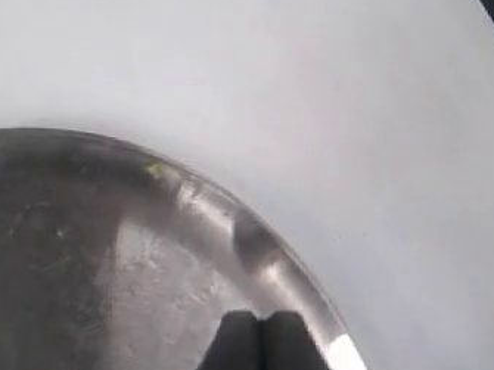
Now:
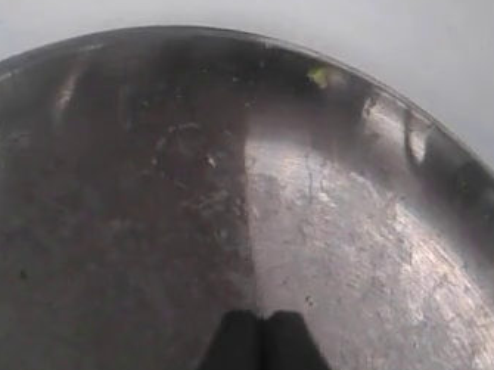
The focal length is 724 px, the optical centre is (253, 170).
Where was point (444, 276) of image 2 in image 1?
hidden
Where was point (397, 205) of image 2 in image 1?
[214, 273]
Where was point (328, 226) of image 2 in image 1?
[154, 288]
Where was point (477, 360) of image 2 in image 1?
out of view
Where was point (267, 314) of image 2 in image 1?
[95, 355]
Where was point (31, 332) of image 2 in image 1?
out of view
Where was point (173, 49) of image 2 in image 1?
[35, 144]
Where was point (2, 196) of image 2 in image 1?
out of view
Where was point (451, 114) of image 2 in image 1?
[267, 201]
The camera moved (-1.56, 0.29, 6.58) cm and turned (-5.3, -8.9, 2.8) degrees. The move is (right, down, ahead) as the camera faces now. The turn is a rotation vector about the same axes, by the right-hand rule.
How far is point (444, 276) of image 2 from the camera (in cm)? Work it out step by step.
Same point in image 1: hidden, so can't triangulate
Depth ≈ 23.9 cm
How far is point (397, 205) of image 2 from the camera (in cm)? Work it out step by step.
Same point in image 1: (214, 273)
Lens distortion: small
Corrected for the turn = (214, 273) rotated by (5.3, 8.9, -2.8) degrees = (330, 205)
Parallax in x = 330 - 397 = -67 px
Pixels from centre = 330 - 253 = 77 px
Depth = (focal length * move right - pixels from centre * move ahead) / parallax = (724 * (-1.56) - 77 * 6.58) / (-67) = (-1129.44 - 506.66) / (-67) = -1636.1 / (-67) = 24.4 cm
